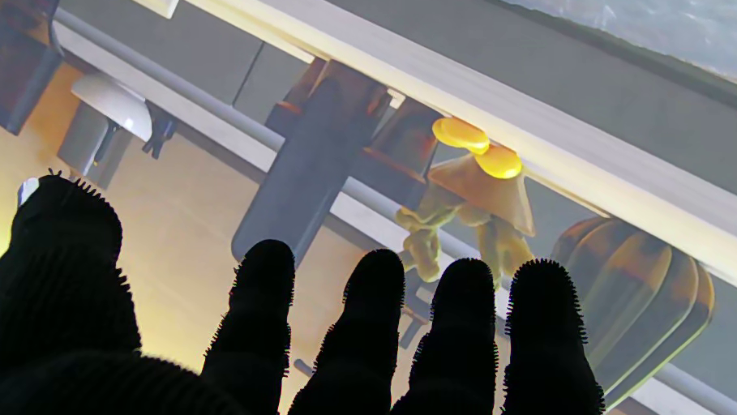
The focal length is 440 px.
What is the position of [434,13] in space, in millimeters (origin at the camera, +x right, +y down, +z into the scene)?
(67, -203, 465)

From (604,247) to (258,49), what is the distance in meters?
0.416

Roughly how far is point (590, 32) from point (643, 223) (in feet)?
0.607

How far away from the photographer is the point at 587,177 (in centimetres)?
43.7

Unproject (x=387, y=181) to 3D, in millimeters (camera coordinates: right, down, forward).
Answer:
(19, -27, 471)

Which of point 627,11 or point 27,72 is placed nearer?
point 627,11

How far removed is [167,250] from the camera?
527 millimetres

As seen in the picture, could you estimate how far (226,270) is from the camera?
51.0cm

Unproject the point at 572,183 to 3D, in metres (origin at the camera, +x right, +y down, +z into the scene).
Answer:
(0.191, -0.023, 0.439)

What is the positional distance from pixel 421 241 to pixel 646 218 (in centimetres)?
20.3

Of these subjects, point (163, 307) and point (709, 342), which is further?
point (163, 307)

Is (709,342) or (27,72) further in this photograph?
(27,72)

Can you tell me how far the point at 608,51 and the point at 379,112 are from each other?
22.2 cm

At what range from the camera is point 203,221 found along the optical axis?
516 mm

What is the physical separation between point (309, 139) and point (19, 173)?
44.3cm

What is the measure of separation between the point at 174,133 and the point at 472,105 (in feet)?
1.148

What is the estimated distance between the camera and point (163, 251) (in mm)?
528

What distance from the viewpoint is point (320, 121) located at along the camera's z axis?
19.13 inches

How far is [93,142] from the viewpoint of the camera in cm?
55.2

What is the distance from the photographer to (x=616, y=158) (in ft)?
1.421

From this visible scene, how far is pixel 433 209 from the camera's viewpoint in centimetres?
46.2
